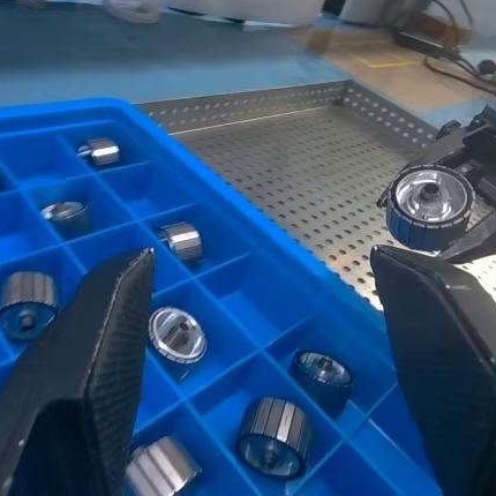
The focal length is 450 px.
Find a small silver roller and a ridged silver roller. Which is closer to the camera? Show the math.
Small silver roller: at (102, 152), depth ≈ 34.6 cm
Ridged silver roller: at (30, 294), depth ≈ 23.0 cm
Depths: 23.0 < 34.6
Closer: ridged silver roller
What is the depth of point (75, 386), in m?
0.060
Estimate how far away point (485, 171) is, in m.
0.232
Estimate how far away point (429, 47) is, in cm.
103.9
